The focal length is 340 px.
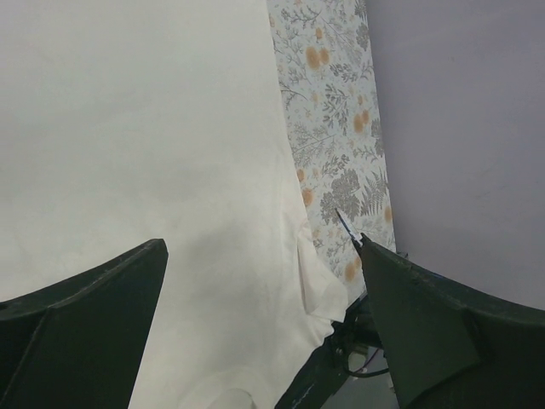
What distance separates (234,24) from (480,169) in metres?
0.585

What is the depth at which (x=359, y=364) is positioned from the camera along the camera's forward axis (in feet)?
2.170

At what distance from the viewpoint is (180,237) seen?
0.376 meters

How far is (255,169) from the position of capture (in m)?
0.467

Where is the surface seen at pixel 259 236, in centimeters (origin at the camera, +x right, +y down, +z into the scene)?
(-0.9, 4.0, 46.9)

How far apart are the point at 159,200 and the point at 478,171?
670mm

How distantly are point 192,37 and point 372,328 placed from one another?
0.572m

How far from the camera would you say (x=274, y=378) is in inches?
19.09

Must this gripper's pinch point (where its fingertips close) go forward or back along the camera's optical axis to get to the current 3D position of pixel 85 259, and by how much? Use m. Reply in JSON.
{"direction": "forward", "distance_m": 0.151}

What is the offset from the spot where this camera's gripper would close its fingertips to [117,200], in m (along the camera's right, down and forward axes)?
(-0.142, -0.025, 0.174)

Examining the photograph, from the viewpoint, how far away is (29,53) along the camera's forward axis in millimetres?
271

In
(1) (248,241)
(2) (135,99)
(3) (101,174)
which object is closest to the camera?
(3) (101,174)

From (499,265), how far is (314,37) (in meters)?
0.625

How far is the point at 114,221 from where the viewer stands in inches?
12.64

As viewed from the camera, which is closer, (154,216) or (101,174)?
(101,174)

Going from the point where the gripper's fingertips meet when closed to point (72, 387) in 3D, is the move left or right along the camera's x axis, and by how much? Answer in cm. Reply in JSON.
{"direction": "left", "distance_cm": 4.5}

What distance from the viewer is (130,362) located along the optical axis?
0.112 meters

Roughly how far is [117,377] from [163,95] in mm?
319

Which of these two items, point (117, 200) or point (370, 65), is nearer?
point (117, 200)

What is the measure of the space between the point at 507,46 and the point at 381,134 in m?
0.285

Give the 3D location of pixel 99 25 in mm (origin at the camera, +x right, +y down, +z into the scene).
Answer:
(-158, -172, 312)

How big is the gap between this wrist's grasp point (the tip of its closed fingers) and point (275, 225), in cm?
34.4

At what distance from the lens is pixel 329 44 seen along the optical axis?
61.8cm

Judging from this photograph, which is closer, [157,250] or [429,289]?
[429,289]

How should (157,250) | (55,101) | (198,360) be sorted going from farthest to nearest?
(198,360)
(55,101)
(157,250)

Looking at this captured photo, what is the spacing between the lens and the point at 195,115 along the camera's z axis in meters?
0.392

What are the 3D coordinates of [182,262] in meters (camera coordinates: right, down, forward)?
(-0.094, 0.062, 0.377)
